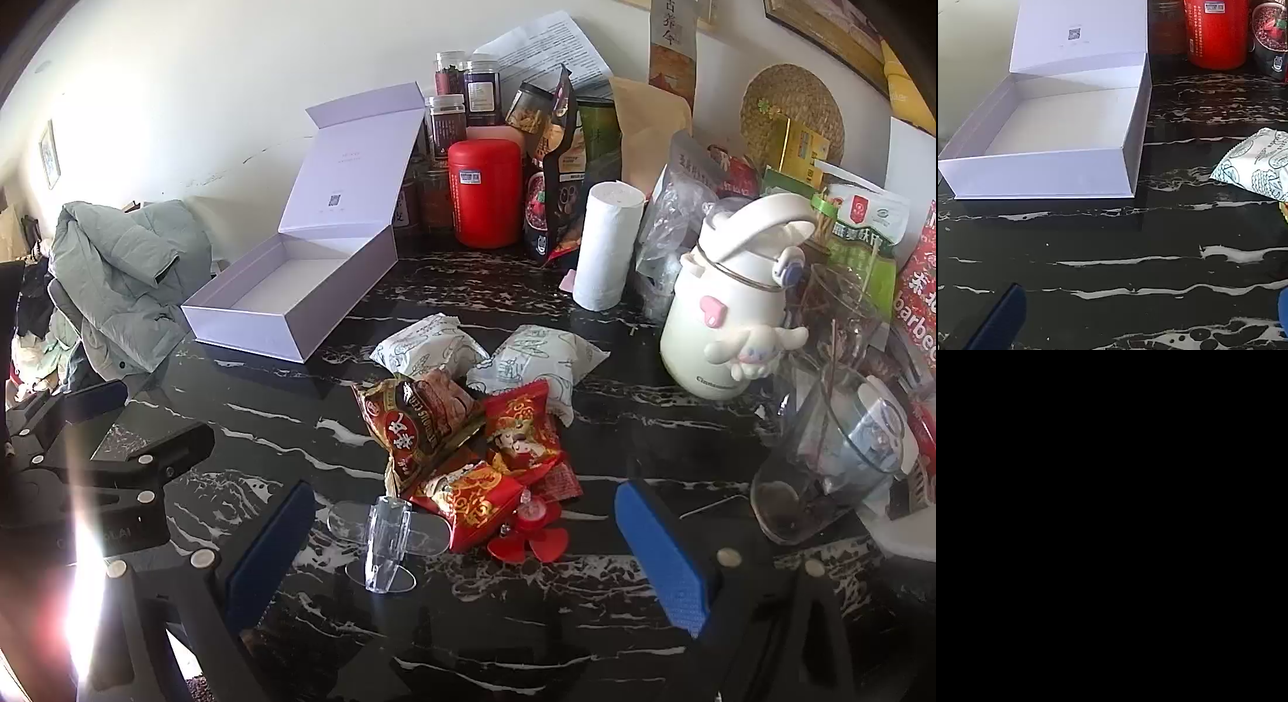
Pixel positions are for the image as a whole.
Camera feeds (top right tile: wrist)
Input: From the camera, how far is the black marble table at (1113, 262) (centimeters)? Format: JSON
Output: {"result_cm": 25.0}
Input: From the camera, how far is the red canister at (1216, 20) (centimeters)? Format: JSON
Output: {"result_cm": 40.8}
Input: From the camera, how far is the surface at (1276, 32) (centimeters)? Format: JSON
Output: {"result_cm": 38.3}
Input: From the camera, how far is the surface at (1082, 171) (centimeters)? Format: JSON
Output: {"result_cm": 28.6}
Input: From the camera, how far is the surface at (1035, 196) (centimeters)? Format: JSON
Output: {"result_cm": 32.2}
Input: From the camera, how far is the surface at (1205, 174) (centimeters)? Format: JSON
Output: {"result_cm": 30.3}
